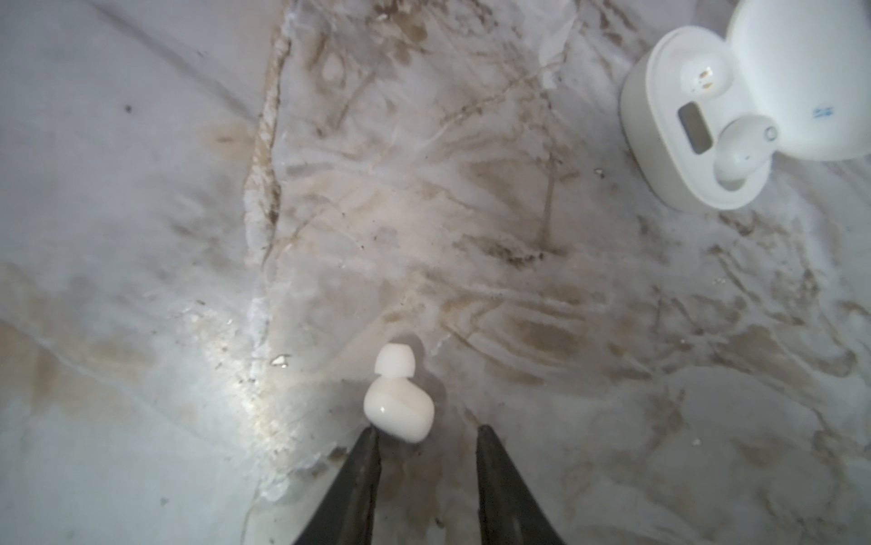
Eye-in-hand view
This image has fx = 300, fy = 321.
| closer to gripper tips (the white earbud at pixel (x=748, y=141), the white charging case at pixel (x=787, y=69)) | the white earbud |
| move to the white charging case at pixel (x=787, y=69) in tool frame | 0.121 m to the right, 0.099 m up, 0.059 m forward |
